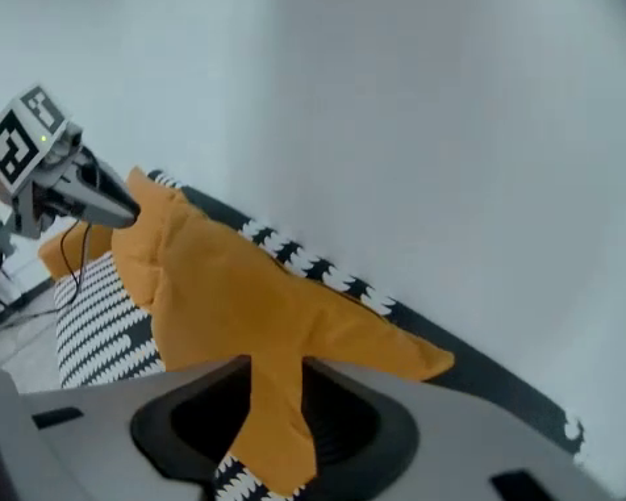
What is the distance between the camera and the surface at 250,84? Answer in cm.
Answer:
27.0
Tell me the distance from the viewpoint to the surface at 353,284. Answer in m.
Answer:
0.300
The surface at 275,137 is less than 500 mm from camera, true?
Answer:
Yep
